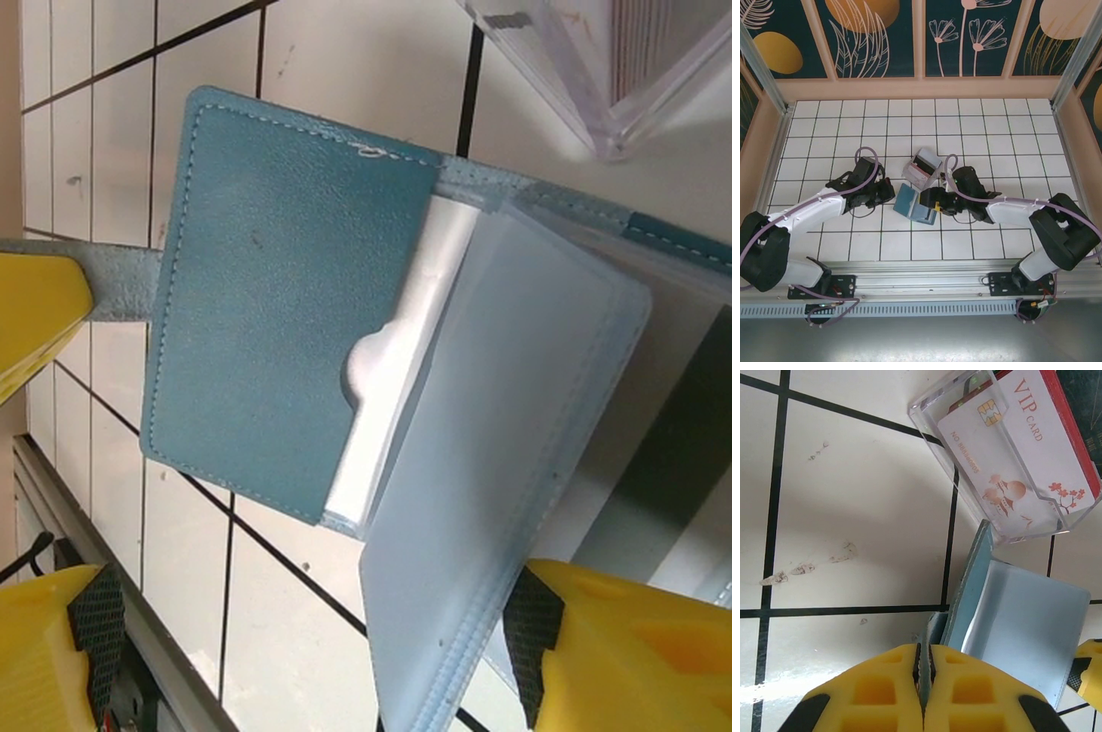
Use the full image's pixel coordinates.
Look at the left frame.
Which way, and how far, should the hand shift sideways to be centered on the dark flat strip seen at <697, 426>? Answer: right 6.8 cm
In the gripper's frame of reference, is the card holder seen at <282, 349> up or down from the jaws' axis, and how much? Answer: up 1.1 cm
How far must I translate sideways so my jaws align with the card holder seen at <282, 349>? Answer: left 0.6 cm
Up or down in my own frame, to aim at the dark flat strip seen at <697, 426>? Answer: up
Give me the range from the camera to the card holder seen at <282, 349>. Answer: 14.9 cm
